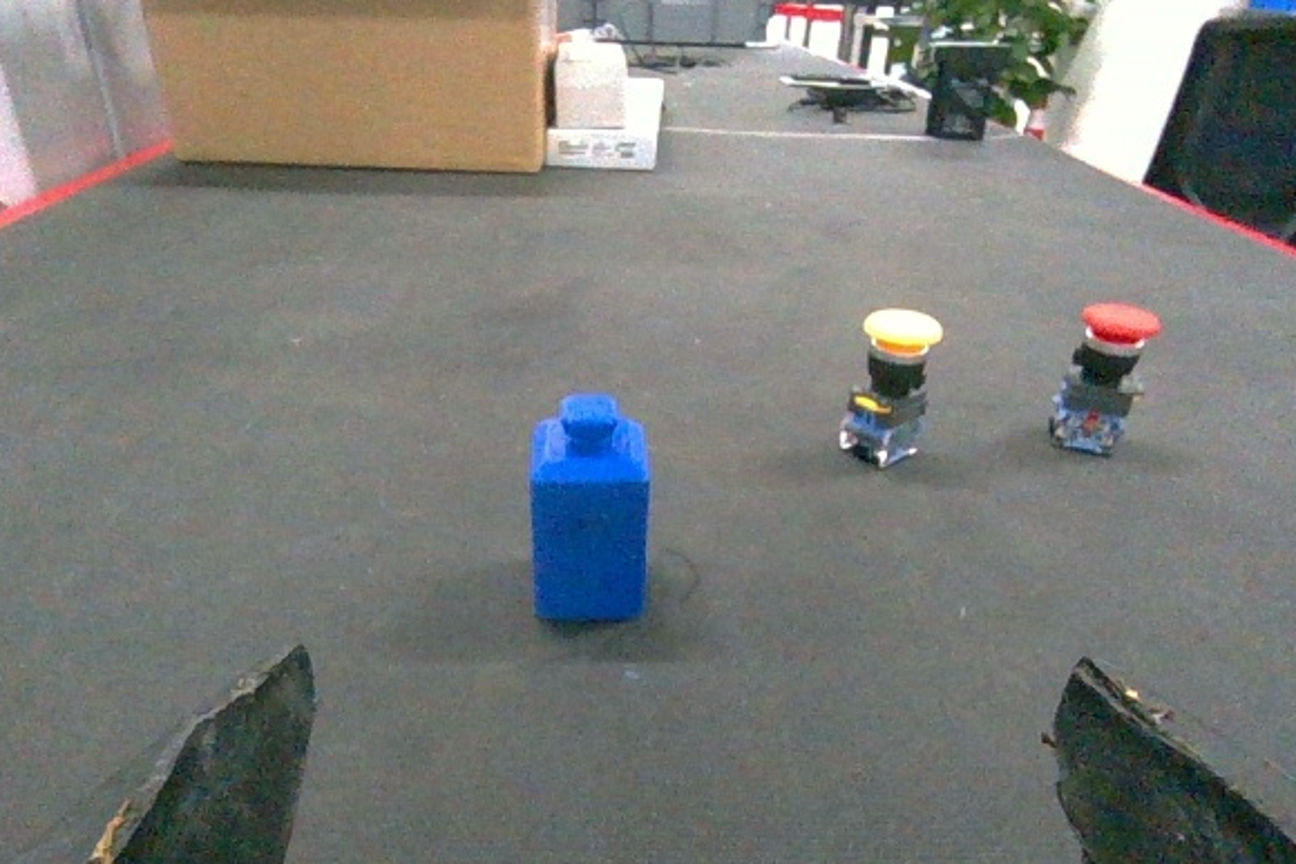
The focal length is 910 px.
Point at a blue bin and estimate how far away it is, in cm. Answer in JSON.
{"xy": [588, 452], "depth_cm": 35.2}
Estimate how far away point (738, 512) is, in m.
0.45
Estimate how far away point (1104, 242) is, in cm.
92.7
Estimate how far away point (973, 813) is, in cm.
30.3
